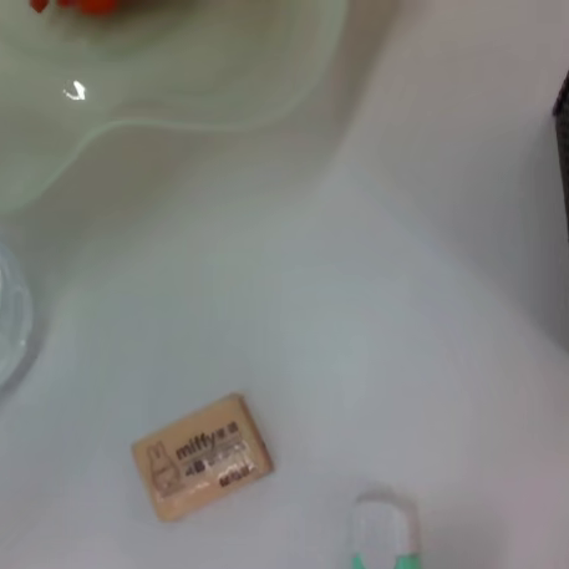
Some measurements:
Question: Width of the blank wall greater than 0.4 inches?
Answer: No blank wall in view, so I can't say.

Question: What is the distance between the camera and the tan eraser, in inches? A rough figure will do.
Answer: About 8 inches.

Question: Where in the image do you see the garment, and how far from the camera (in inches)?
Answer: I can't spot any garment.

